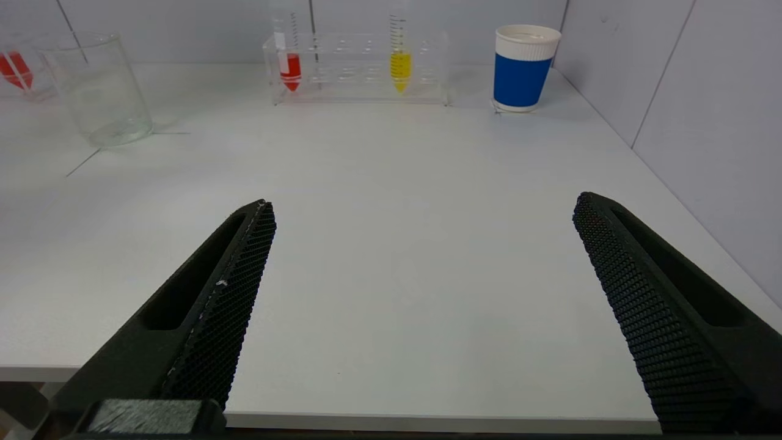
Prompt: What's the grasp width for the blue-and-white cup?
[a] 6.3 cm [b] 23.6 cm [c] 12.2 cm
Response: a

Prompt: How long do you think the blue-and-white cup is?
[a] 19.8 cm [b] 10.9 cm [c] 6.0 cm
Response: b

